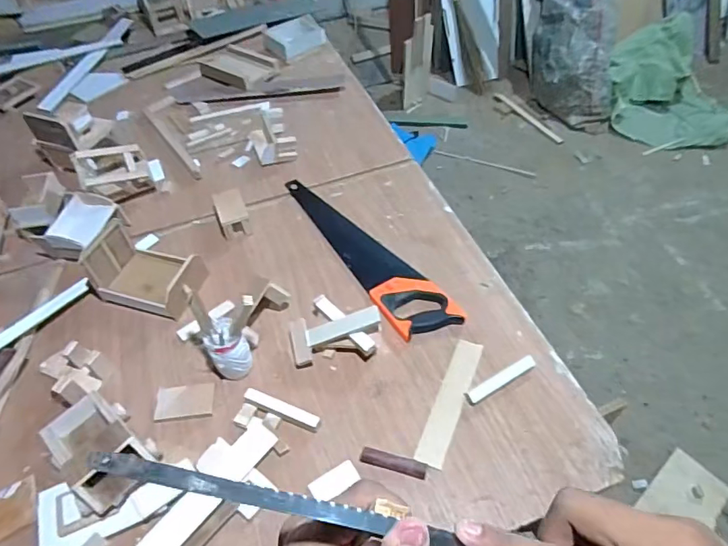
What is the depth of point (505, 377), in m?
0.807
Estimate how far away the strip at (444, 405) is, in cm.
80.9
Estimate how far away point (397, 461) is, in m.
0.740
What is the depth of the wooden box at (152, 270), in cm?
93.8
